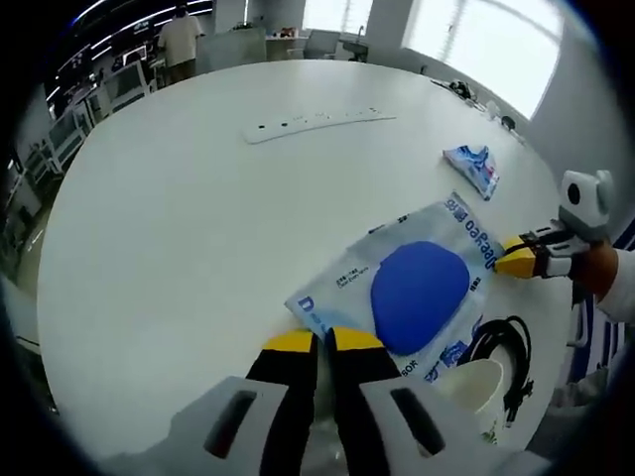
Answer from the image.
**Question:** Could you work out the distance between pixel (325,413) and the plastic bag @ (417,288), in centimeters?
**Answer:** 11.0

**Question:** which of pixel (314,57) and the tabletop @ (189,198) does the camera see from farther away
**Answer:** pixel (314,57)

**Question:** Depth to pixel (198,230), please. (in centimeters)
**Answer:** 16.3

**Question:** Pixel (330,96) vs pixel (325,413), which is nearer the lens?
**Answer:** pixel (325,413)

